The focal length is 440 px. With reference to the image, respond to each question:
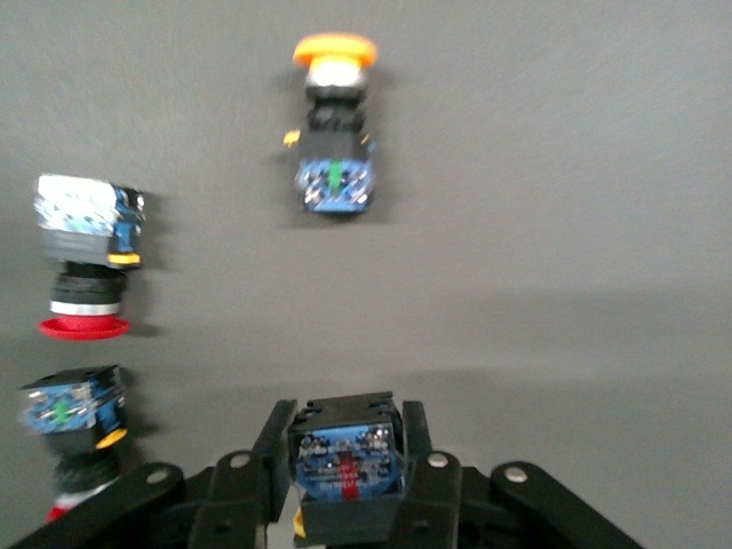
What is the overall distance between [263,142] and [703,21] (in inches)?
9.19

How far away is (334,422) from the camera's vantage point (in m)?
0.148

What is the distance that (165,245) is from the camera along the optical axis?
23.7 cm

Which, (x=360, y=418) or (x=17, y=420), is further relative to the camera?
(x=17, y=420)

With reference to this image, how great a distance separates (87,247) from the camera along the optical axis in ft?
0.684

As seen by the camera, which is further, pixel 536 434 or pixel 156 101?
pixel 536 434

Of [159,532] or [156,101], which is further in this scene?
[156,101]

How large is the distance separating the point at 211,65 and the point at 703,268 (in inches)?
11.27

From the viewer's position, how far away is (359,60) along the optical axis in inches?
8.01

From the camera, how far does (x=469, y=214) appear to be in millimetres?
237

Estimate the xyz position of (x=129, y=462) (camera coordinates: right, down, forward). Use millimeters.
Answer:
(-139, 108, 254)

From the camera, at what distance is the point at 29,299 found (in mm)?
240

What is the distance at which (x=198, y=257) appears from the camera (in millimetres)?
238

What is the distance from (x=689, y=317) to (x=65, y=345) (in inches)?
13.77

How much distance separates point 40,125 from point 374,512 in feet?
0.807

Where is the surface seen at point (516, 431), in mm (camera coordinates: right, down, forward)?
(85, 90, 256)

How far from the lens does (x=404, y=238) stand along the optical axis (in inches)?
9.40

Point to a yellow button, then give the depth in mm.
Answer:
(343, 469), 142 mm
